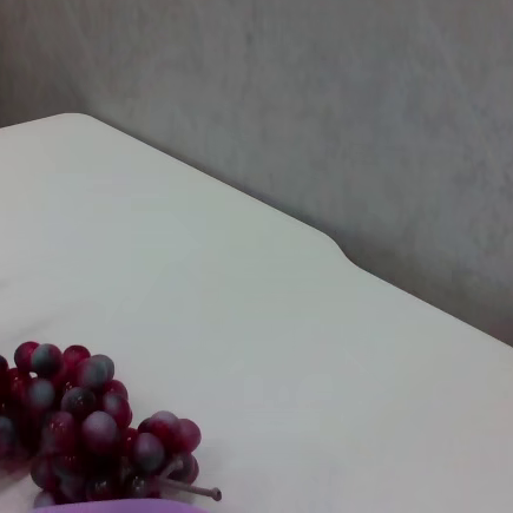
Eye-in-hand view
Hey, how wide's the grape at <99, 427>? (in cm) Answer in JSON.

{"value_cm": 1.9}

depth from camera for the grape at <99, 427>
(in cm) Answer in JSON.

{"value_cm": 36.8}

